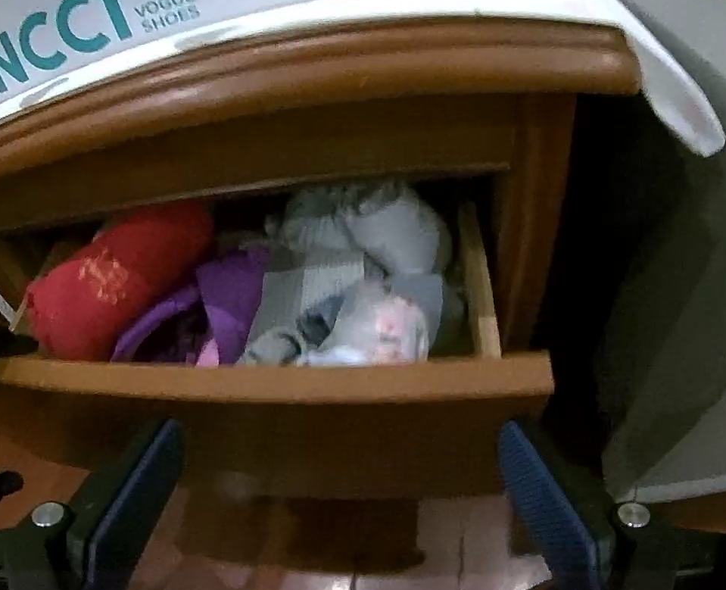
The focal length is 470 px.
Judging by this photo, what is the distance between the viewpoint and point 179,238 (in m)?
0.26

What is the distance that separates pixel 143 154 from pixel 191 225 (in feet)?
0.19

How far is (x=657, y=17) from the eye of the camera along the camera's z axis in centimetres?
23.4

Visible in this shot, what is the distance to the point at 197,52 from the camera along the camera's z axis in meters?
0.16

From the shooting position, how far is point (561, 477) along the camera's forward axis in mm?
83

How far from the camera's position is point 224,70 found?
16.0cm

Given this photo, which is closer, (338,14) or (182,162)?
(338,14)

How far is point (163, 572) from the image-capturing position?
457 mm

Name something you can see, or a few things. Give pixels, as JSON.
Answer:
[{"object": "red garment", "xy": [113, 280]}]

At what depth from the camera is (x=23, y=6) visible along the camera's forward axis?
0.17 meters

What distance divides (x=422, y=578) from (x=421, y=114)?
0.45 m

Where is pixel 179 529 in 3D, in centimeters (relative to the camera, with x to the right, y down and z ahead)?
(-22.4, 29.1, 49.3)

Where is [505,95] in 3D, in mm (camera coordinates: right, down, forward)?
(64, -88, 186)

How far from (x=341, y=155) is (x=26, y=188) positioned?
0.664 ft

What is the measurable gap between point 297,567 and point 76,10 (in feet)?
1.75

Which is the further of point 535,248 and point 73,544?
point 535,248

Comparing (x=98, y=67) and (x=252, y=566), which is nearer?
(x=98, y=67)

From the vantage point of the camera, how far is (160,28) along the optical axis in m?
0.19
